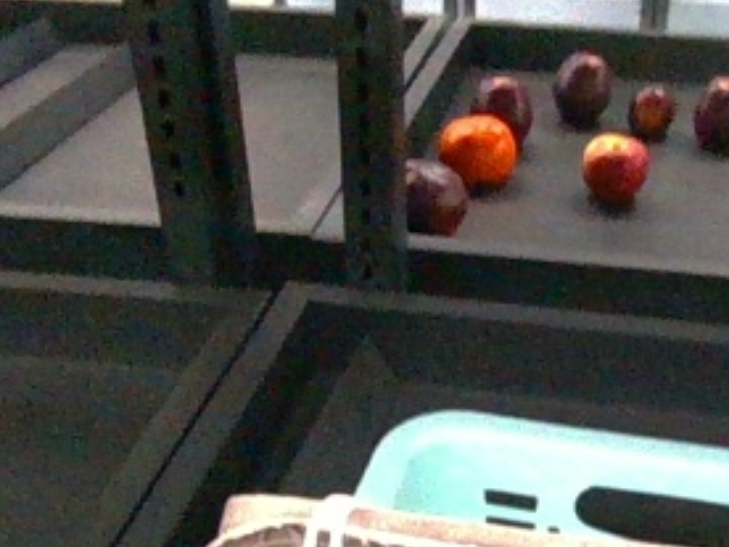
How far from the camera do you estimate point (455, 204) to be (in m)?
1.093

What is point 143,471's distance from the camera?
66.8cm

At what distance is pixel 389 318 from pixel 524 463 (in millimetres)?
383

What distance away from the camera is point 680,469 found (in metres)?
0.445

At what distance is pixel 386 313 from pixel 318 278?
0.121 meters

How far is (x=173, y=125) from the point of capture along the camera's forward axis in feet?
2.747

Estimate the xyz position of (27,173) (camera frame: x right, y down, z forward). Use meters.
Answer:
(-0.402, -0.117, 1.357)

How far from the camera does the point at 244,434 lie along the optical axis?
72.5cm

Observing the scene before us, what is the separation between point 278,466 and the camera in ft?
2.492

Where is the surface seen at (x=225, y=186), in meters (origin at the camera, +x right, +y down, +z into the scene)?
(-0.107, -0.067, 0.874)

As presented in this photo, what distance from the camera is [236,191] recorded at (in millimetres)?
891

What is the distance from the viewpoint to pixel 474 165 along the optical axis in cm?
125.0

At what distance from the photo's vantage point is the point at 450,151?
49.59 inches

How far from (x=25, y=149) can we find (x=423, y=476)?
1041mm

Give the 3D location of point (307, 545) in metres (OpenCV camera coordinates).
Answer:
(-0.014, 0.066, 0.255)
